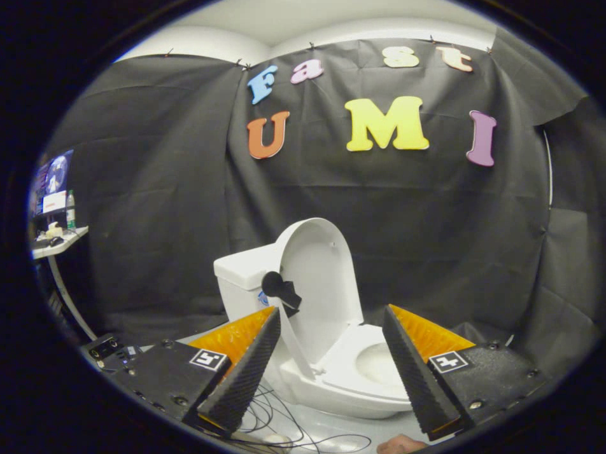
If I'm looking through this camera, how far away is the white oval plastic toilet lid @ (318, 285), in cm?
51.6
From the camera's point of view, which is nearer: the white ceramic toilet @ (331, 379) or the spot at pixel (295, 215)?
white ceramic toilet @ (331, 379)
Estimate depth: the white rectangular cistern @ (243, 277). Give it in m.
0.344
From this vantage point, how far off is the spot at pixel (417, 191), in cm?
80.6
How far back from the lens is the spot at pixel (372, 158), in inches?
34.6
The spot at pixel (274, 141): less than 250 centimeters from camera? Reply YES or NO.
YES
